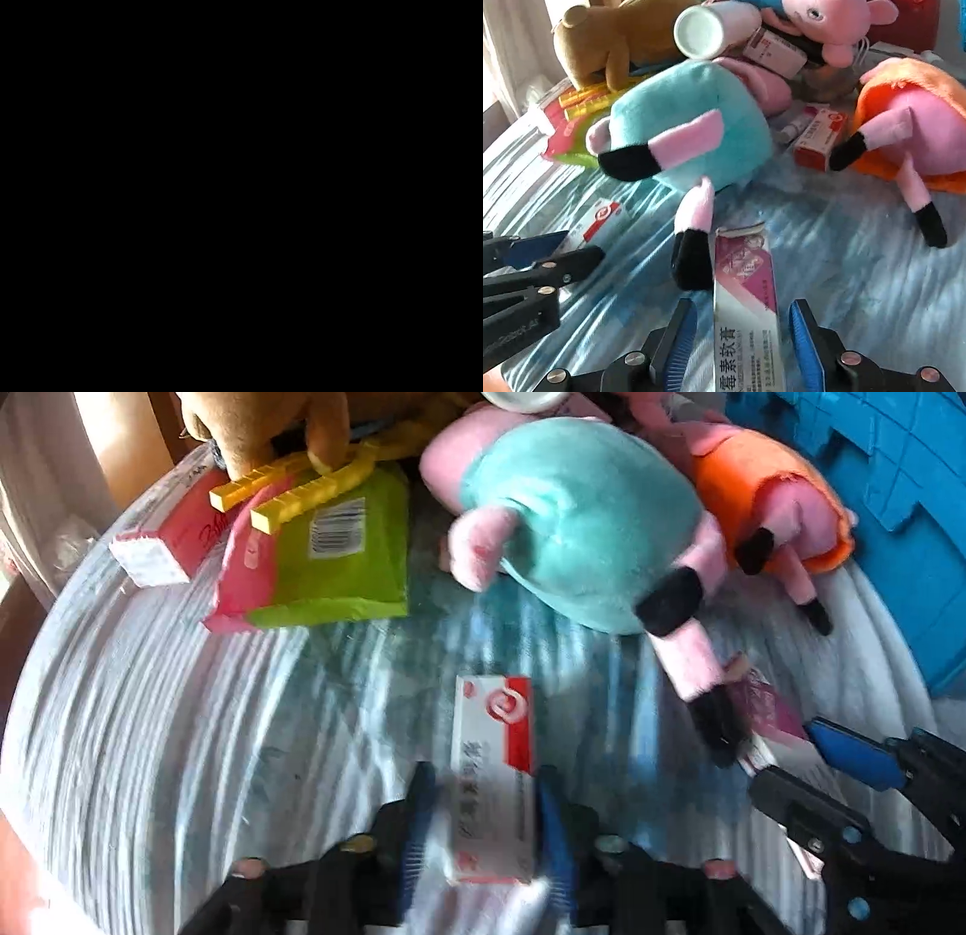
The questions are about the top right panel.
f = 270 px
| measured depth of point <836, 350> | 74 millimetres |
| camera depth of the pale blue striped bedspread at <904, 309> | 107 millimetres |
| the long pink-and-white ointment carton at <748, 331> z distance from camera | 102 millimetres |
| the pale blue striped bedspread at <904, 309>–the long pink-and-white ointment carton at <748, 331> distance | 81 millimetres |
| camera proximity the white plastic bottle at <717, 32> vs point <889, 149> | point <889, 149> |
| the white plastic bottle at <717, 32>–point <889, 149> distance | 156 millimetres |
